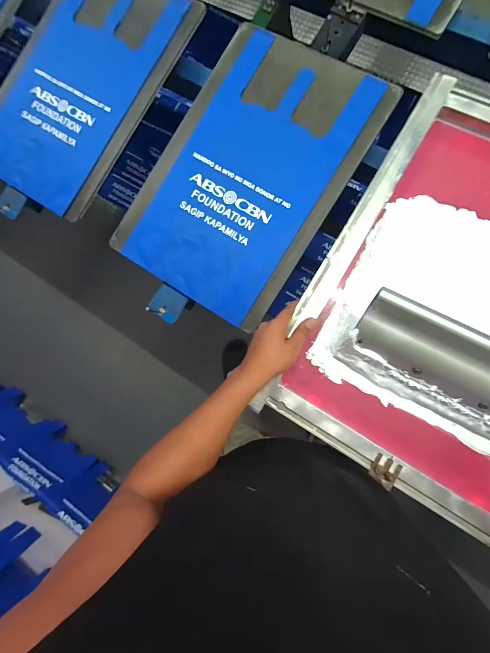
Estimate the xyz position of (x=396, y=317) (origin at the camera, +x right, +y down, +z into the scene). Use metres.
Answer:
(0.209, -0.013, 0.393)

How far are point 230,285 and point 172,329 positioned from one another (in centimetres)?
110.7

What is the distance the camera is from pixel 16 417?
56.02 inches

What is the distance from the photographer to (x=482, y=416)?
1.353 ft

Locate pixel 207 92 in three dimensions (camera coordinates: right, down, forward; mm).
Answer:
(-83, -524, 639)

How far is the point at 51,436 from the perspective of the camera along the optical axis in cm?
141.5

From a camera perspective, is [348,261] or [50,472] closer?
[348,261]

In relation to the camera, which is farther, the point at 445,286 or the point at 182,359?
the point at 182,359

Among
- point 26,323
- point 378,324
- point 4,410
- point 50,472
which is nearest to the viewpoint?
point 378,324

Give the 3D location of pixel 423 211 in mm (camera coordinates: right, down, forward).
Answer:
(313, -202, 501)

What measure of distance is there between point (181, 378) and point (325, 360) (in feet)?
4.46

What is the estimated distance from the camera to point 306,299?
0.48 meters

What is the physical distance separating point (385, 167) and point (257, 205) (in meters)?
0.25

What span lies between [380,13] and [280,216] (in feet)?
1.59

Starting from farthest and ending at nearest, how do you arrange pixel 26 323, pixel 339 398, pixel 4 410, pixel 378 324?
pixel 26 323
pixel 4 410
pixel 339 398
pixel 378 324

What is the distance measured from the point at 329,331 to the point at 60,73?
2.985 feet

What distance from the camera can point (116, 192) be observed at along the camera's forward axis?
4.903 ft

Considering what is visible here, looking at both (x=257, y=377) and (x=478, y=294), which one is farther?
(x=478, y=294)

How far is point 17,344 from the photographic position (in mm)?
1843

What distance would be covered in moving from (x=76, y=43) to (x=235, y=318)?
797 millimetres

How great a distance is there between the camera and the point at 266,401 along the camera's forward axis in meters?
0.47

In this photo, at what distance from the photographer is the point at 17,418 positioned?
142.3 cm

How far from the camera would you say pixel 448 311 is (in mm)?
508
